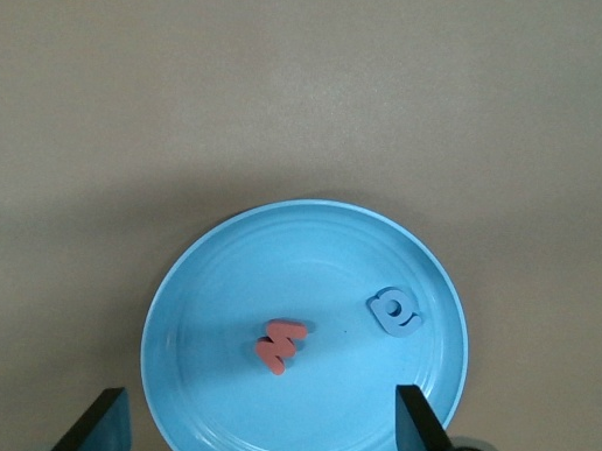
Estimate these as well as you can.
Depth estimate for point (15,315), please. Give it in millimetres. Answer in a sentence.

Point (15,315) sits about 278 millimeters away.

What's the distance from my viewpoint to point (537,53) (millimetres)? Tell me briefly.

Looks like 280 millimeters.

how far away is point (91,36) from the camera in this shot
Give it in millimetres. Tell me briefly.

260 millimeters.

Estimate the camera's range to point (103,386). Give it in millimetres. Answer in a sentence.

I'd say 288 millimeters.

